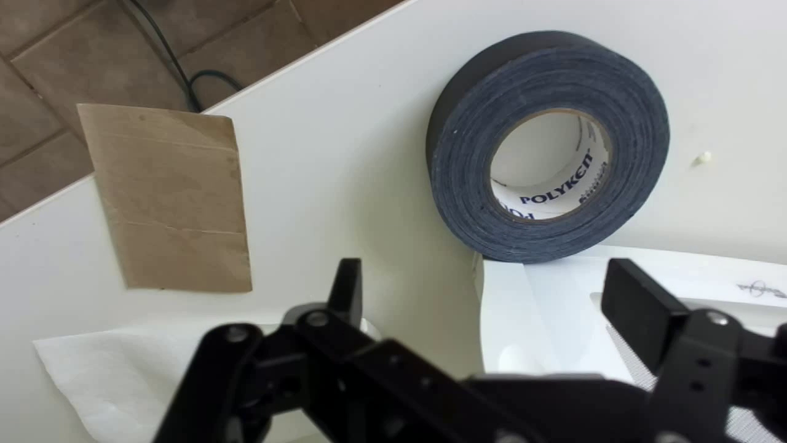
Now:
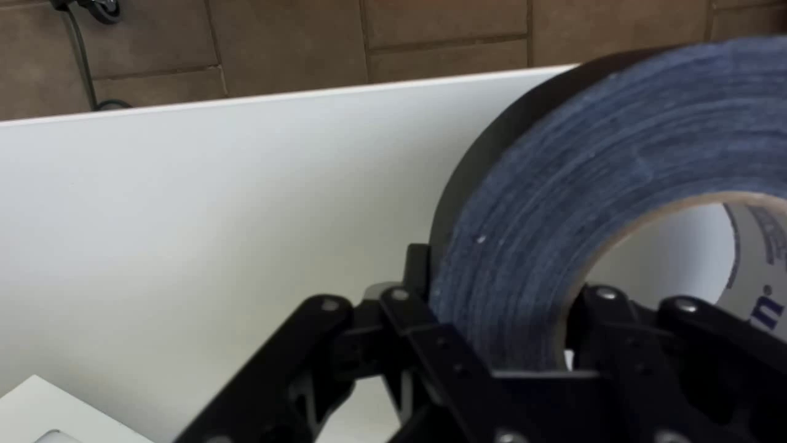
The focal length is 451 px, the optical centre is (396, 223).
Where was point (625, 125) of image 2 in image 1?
moved
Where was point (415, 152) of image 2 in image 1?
out of view
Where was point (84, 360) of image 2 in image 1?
[522, 165]
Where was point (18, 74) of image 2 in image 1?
[105, 85]
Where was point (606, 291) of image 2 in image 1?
on the gripper
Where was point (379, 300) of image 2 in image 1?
on the gripper
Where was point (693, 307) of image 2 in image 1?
on the gripper
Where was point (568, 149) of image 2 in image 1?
moved
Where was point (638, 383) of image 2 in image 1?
on the gripper
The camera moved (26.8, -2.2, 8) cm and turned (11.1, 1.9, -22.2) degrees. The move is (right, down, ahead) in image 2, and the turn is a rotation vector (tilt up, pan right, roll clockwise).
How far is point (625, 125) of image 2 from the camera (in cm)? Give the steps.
In image 1: it moved, so can't triangulate
Depth ≈ 10.5 cm
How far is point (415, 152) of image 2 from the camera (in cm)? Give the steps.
In image 1: out of view, so can't triangulate
Depth ≈ 20.8 cm
